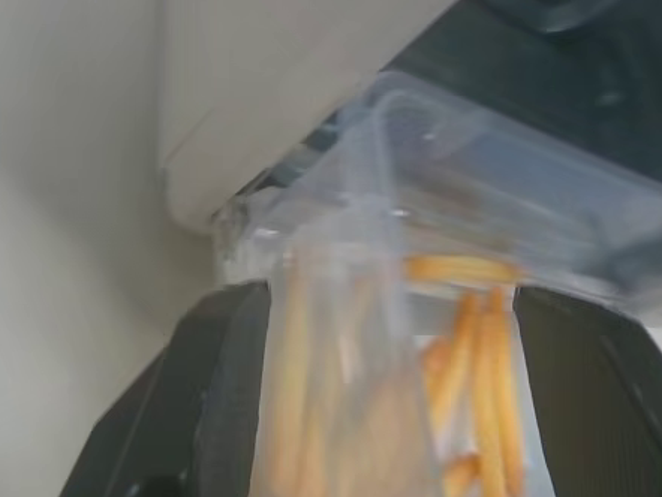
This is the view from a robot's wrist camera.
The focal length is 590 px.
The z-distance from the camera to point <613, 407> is 2.6 in.
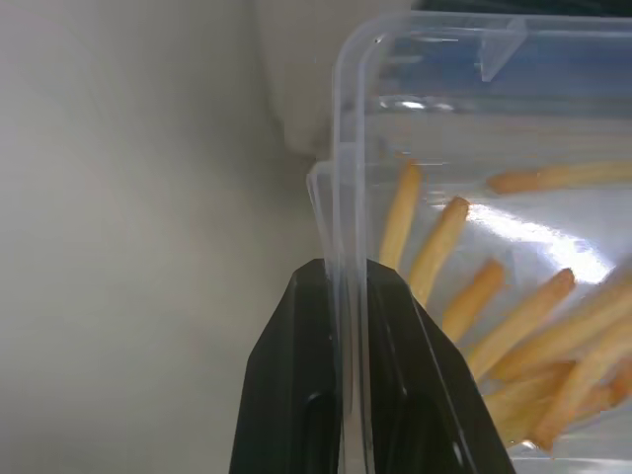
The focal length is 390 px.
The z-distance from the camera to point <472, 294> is 4.9 in.
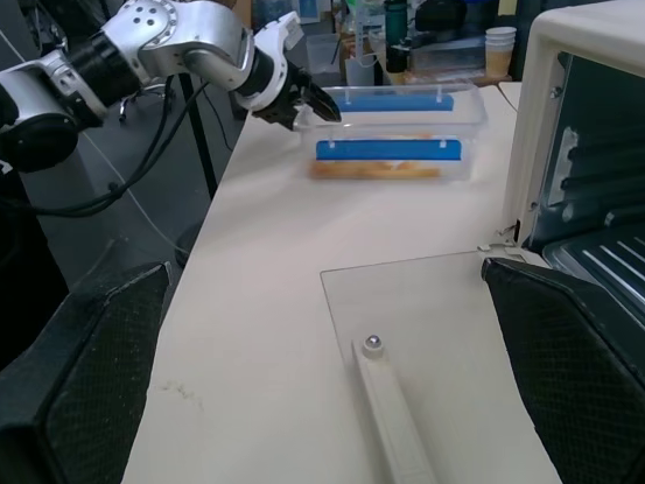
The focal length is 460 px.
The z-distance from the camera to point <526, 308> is 3.4 in.
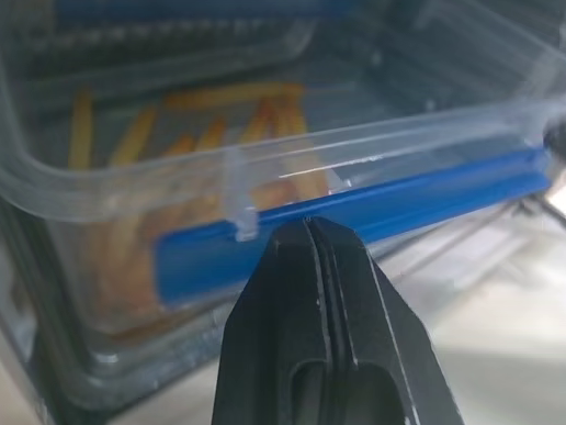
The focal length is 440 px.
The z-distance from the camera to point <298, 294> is 2.7 in.
